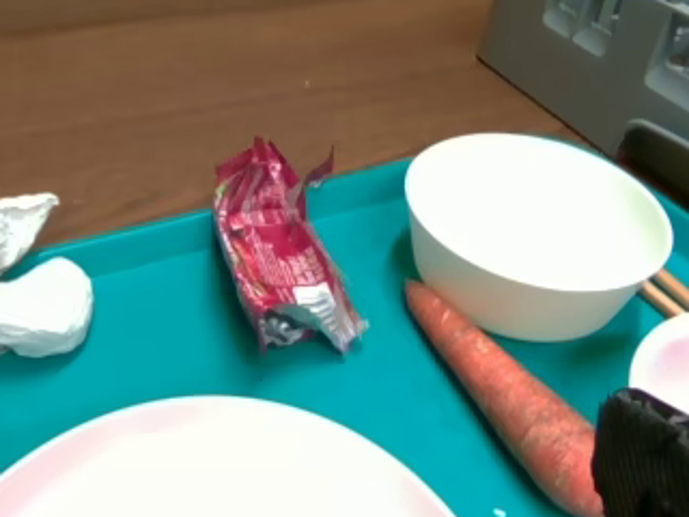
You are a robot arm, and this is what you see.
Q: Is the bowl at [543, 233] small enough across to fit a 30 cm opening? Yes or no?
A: yes
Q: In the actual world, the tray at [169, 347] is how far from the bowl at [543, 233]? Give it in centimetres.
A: 19.2 cm
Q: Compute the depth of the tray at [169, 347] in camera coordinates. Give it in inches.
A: 12.2 in
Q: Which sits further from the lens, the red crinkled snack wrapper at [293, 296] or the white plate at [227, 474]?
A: the red crinkled snack wrapper
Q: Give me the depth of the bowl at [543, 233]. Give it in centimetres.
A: 35.0 cm
